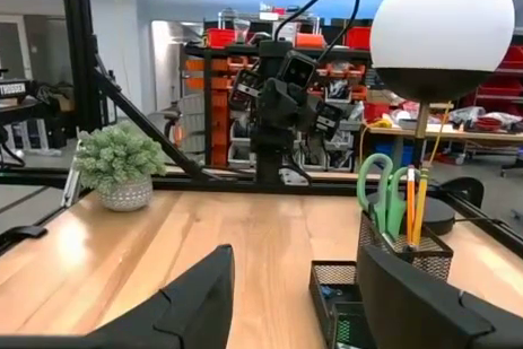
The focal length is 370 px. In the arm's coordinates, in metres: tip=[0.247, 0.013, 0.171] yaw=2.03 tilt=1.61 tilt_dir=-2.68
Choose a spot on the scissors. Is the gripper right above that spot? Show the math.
Scissors: pixel (388, 210)
Spot straight below the gripper: below the picture
Offset right in the picture ≈ 0.129 m
Offset up in the picture ≈ 0.273 m
Picture right, in the arm's axes = (cos(yaw), sin(yaw)) = (cos(2.03), sin(2.03)) = (-0.443, 0.896)
Picture up, in the arm's axes = (-sin(yaw), cos(yaw)) = (-0.896, -0.443)
Move = offset right × picture right + offset up × picture up = 0.129 × (-0.443, 0.896) + 0.273 × (-0.896, -0.443) = (-0.302, -0.005) m
Goal = tip + move = (0.247, 0.013) + (-0.302, -0.005) = (-0.055, 0.008) m
Distance to move = √((-0.302)² + (-0.005)²) = 0.302 m
Lined up (within 0.02 m)? 0.302 ≥ 0.02, so no
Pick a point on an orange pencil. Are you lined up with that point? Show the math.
Orange pencil: pixel (410, 172)
Spot straight below the gripper: below the picture
Offset right in the picture ≈ 0.155 m
Offset up in the picture ≈ 0.290 m
Picture right, in the arm's axes = (cos(yaw), sin(yaw)) = (cos(2.03), sin(2.03)) = (-0.443, 0.896)
Picture up, in the arm's axes = (-sin(yaw), cos(yaw)) = (-0.896, -0.443)
Move = offset right × picture right + offset up × picture up = 0.155 × (-0.443, 0.896) + 0.290 × (-0.896, -0.443) = (-0.329, 0.010) m
Goal = tip + move = (0.247, 0.013) + (-0.329, 0.010) = (-0.082, 0.023) m
Distance to move = √((-0.329)² + 0.010²) = 0.329 m
Lined up (within 0.02 m)? 0.329 ≥ 0.02, so no
